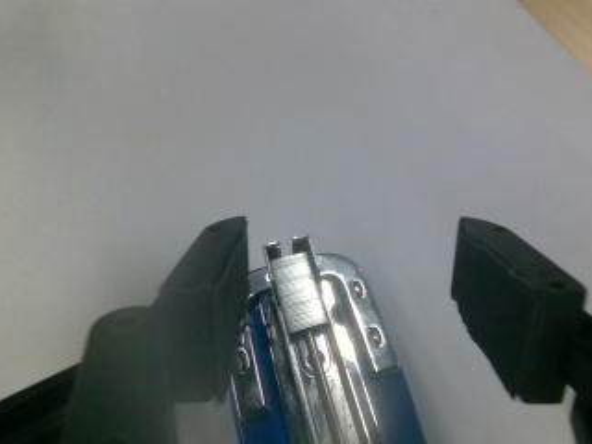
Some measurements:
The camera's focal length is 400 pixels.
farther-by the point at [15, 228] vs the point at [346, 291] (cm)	4.0
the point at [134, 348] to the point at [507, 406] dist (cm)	12.9
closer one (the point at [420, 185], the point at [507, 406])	point at [507, 406]
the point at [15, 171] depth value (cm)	19.5
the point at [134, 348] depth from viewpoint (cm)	6.2
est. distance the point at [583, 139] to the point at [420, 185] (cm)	9.1
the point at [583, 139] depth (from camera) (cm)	19.4
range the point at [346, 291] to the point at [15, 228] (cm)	14.5
